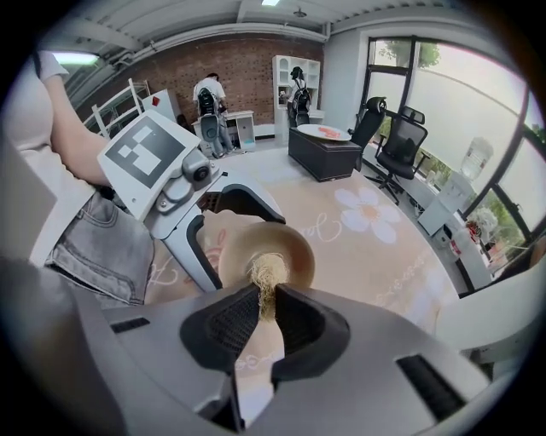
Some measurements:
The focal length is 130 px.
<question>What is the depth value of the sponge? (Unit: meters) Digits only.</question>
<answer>No sponge visible</answer>
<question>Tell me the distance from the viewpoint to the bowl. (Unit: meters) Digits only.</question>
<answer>0.174</answer>
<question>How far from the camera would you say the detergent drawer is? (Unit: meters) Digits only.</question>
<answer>No detergent drawer in view</answer>
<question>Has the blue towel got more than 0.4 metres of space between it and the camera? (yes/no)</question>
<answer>Blue towel not visible</answer>
